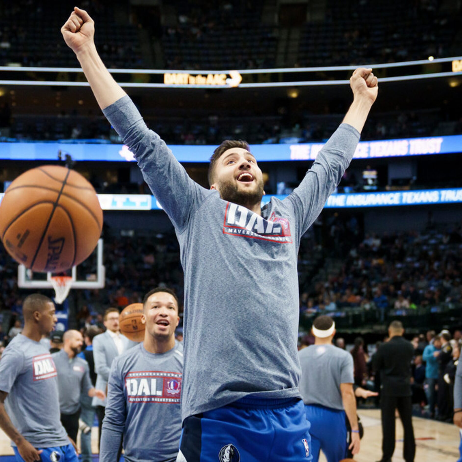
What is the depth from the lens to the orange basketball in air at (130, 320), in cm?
597.7
